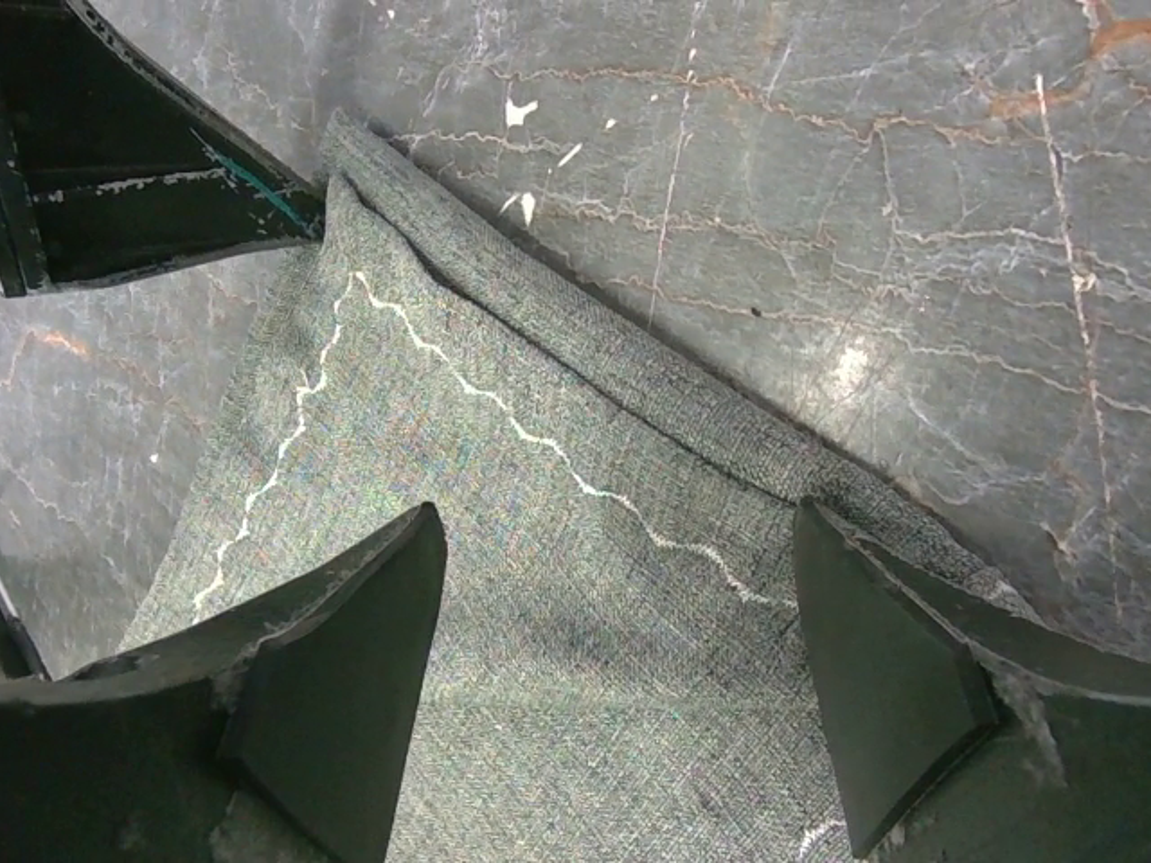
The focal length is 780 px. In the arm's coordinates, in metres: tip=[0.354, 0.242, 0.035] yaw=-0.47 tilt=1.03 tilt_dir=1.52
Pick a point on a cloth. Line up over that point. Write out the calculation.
Cloth: at (446, 385)
Spot straight below the gripper: (676, 512)
Offset right in the image ≈ -0.070 m
Offset up in the image ≈ 0.030 m
Image right, in the arm's axes = (cos(yaw), sin(yaw)) = (cos(-0.47), sin(-0.47)) = (0.892, -0.453)
Image up, in the arm's axes = (-sin(yaw), cos(yaw)) = (0.453, 0.892)
Move = offset right × image right + offset up × image up = -0.070 × (0.892, -0.453) + 0.030 × (0.453, 0.892) = (-0.049, 0.058) m
Target = tip + move = (0.354, 0.242) + (-0.049, 0.058) = (0.305, 0.300) m
Length of the move = √((-0.049)² + 0.058²) = 0.076 m
Lined up before moving (within 0.02 m)? 0.076 ≥ 0.02, so no
